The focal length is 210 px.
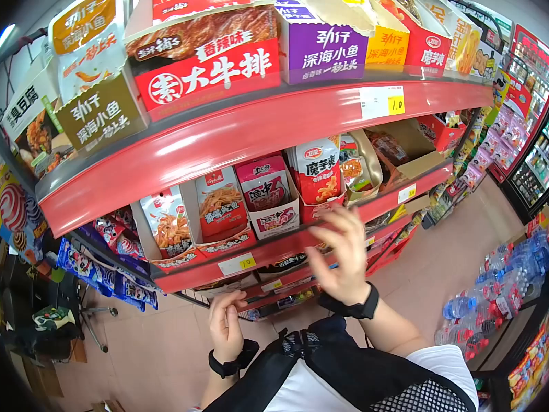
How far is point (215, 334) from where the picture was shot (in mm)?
270

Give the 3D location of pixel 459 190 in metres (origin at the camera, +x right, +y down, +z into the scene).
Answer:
(1.265, -0.084, 1.038)

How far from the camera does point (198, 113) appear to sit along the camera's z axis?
0.134 meters

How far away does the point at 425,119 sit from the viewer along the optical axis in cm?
33.2

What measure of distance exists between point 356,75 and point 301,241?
0.271 meters

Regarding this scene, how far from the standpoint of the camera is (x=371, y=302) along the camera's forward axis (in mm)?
259

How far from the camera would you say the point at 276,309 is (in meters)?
1.155

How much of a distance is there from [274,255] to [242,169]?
6.08 inches

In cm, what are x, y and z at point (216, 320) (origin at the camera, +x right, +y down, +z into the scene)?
(-8.8, 17.3, 27.6)

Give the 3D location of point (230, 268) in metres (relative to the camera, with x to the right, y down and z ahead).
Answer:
(-0.074, 0.106, 0.344)

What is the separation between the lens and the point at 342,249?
233 mm

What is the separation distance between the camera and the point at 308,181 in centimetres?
29.3

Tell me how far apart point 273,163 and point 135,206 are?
233 millimetres

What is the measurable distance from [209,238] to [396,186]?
35.5 centimetres

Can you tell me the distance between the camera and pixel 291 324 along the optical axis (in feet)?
4.039

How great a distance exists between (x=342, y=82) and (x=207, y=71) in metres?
0.107

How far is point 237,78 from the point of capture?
124mm
